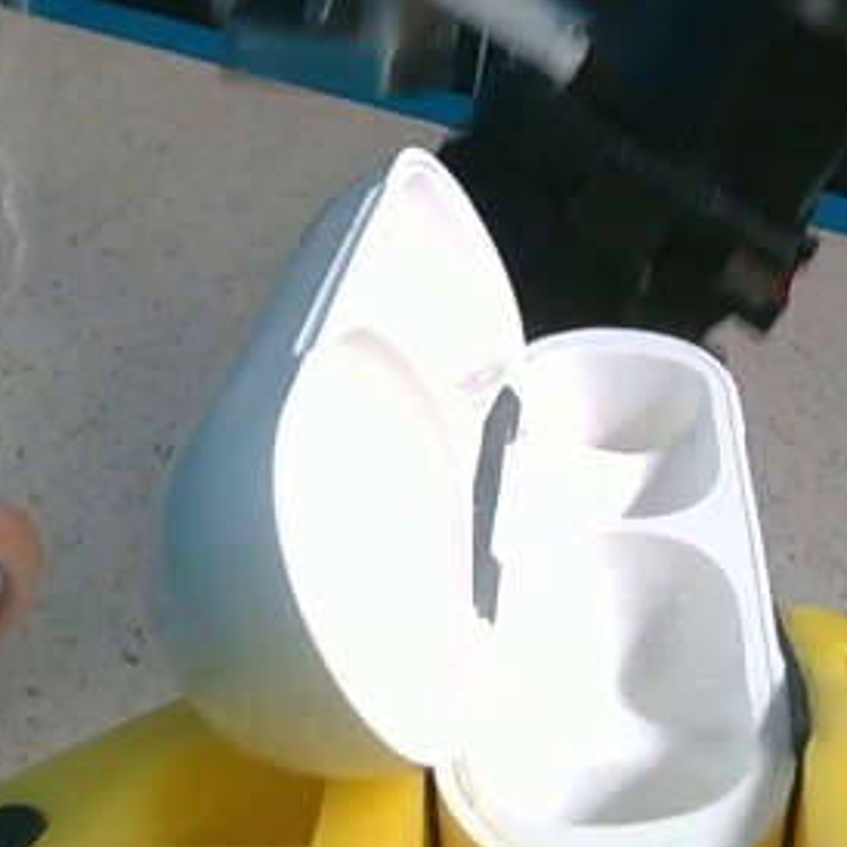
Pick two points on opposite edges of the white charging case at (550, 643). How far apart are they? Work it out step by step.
Actual span ≈ 3.8 cm
Endpoints: (215, 402), (780, 808)
Span in pixels = √((780 - 215)² + (808 - 402)²) = 696 px
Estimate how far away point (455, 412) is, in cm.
8.4
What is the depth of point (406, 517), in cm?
7.0
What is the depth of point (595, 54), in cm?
22.4
